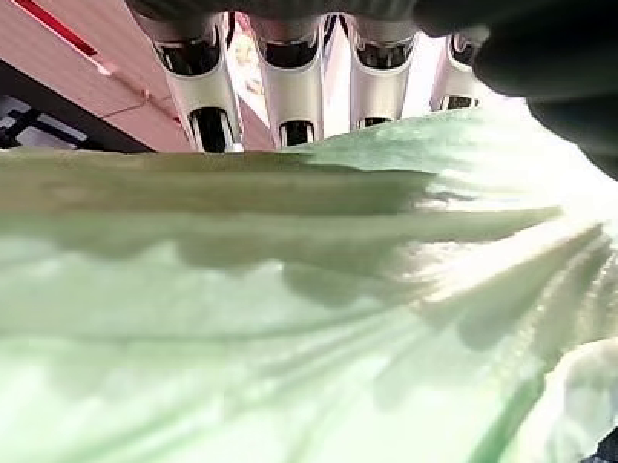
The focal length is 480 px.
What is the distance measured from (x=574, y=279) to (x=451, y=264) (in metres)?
0.03

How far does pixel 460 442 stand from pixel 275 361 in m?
0.04

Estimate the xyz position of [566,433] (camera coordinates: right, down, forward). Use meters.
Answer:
(0.052, 0.041, 0.092)

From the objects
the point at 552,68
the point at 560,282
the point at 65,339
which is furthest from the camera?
the point at 560,282

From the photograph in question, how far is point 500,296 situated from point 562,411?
0.03 metres

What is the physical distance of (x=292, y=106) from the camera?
0.13 meters

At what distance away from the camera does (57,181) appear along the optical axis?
0.10 meters

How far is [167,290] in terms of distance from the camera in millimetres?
97

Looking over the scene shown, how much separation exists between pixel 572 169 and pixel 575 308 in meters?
0.04

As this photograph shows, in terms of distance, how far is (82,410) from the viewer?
0.09 metres

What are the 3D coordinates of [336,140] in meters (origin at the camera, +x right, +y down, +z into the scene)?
(0.007, -0.021, 0.116)

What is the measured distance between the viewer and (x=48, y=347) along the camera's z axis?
0.09 metres

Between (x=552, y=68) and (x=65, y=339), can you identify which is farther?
(x=65, y=339)

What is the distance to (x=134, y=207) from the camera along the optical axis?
0.327ft

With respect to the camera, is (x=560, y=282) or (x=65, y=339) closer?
(x=65, y=339)

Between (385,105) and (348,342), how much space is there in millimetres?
68

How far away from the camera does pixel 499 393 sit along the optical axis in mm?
95

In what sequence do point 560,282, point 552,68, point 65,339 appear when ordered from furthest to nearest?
point 560,282
point 65,339
point 552,68

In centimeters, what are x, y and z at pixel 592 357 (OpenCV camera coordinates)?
(6.0, 2.7, 9.7)

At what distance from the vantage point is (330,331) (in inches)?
3.74

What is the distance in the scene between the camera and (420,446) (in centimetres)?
8.9

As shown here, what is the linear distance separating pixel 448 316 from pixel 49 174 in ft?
0.28
